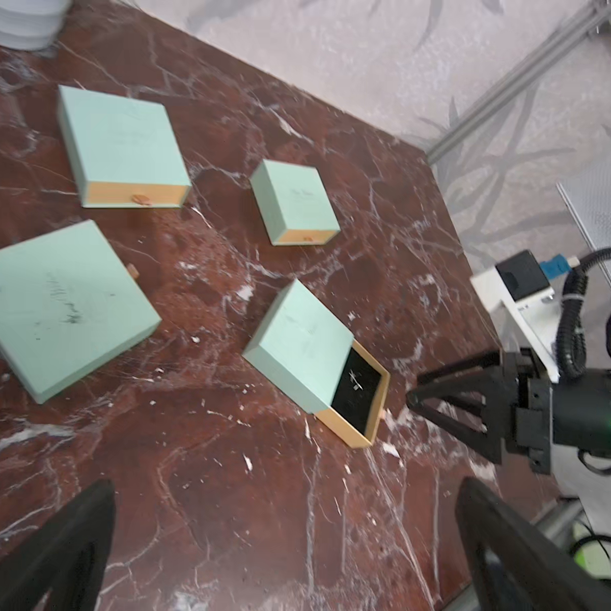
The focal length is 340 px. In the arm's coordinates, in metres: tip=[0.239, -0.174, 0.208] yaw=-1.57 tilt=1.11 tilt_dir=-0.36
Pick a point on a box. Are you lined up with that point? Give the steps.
Box: pixel (57, 302)
Where the gripper would land, going straight down: (119, 510)
Gap right in the picture ≈ -0.073 m
Gap up in the picture ≈ 0.115 m
Picture right, in the arm's axes = (cos(yaw), sin(yaw)) = (cos(-1.57), sin(-1.57)) = (0.001, -1.000)
Picture up, in the arm's axes = (-sin(yaw), cos(yaw)) = (1.000, 0.001)
Move = gap right × picture right + gap up × picture up = -0.073 × (0.001, -1.000) + 0.115 × (1.000, 0.001) = (0.115, 0.073) m
Target = tip + move = (0.239, -0.174) + (0.115, 0.073) = (0.354, -0.101) m
Length of the move = √(0.115² + 0.073²) = 0.136 m
Lined up (within 0.02 m)? 0.136 ≥ 0.02, so no
